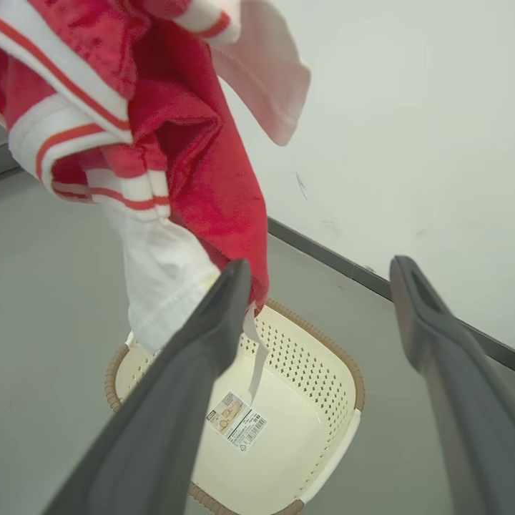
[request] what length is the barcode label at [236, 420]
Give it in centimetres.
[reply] ~7.9 cm
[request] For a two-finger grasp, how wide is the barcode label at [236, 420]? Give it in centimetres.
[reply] ~5.5 cm
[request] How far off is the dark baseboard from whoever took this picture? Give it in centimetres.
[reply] ~73.1 cm
